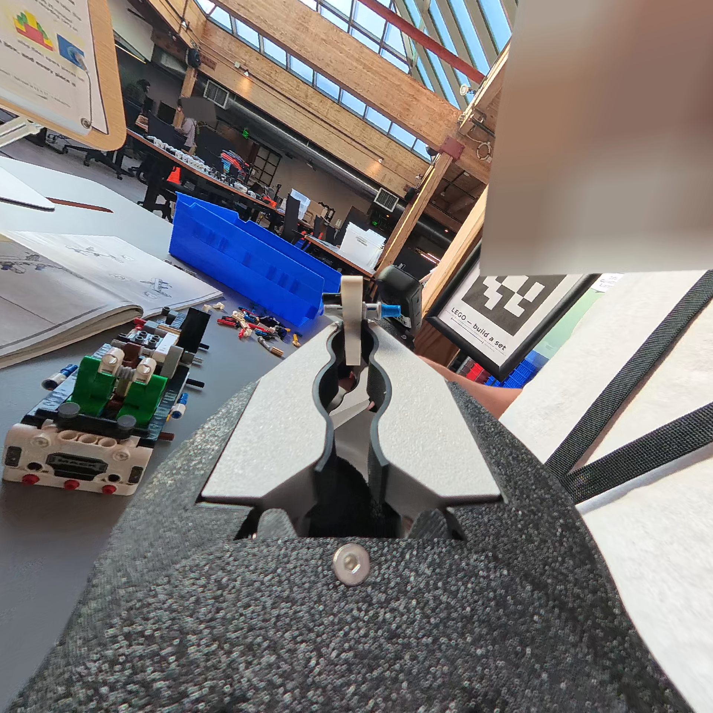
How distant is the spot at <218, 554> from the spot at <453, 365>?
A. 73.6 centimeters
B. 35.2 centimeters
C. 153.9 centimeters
A. 73.6 centimeters
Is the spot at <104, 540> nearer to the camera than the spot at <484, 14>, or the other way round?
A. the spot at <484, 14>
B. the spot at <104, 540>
B. the spot at <104, 540>
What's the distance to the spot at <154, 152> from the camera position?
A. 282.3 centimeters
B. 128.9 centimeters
A. 282.3 centimeters
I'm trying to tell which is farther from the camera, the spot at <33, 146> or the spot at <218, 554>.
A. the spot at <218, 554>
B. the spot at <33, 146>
B. the spot at <33, 146>
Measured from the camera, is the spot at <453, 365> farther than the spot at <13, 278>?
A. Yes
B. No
A. Yes
